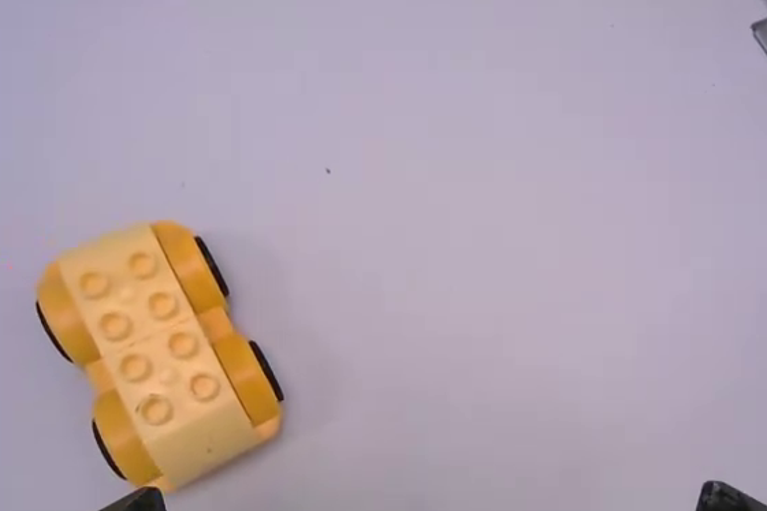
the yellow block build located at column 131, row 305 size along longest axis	0.09m.
